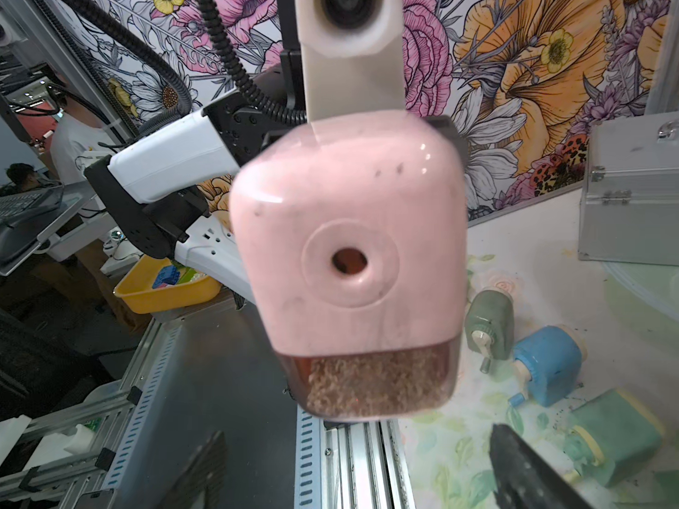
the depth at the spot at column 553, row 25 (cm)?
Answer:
53.4
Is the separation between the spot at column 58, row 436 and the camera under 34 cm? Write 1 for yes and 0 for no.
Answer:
0
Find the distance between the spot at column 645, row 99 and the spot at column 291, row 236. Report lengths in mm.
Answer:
893
